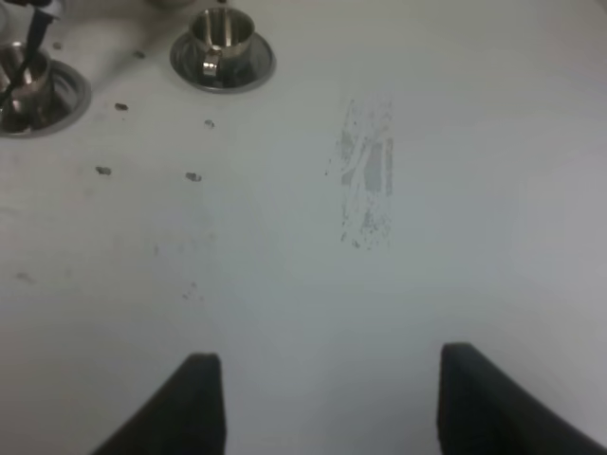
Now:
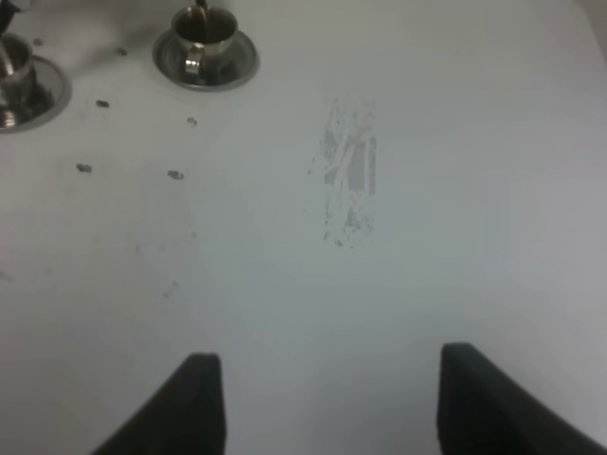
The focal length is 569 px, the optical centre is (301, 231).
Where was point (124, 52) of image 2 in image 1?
[142, 55]
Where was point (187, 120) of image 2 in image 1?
[204, 123]
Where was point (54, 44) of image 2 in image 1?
[73, 48]
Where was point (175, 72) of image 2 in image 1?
[193, 75]
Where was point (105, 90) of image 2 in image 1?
[124, 93]
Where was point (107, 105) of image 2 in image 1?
[126, 108]
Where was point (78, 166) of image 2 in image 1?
[97, 168]
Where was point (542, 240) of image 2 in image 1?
[562, 241]
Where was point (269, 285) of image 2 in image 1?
[286, 287]
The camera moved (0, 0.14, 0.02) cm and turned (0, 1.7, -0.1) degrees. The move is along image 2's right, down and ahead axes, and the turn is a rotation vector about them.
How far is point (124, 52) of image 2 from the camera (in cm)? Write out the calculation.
In image 1: (142, 55)
Lens distortion: small
Without the rotation = (142, 55) rotated by (0, -1.7, 0.1) degrees = (124, 53)
Shift in y = 53 - 52 = 1 px, too small to triangulate
Estimated depth: about 57.0 cm
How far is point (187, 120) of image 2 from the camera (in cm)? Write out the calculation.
In image 1: (204, 123)
Lens distortion: small
Without the rotation = (204, 123) rotated by (0, -1.7, 0.1) degrees = (187, 122)
Shift in y = 122 - 120 = 2 px, too small to triangulate
Estimated depth: about 52.3 cm
